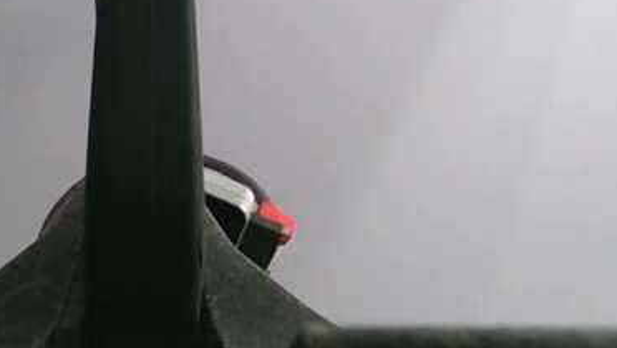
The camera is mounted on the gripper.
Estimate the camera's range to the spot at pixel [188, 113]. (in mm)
88 millimetres.
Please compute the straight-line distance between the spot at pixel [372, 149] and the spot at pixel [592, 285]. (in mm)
270 millimetres.
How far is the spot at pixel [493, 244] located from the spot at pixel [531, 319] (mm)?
85 millimetres.
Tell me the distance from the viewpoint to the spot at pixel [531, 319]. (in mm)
828 millimetres.
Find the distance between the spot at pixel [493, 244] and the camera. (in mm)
825 millimetres.
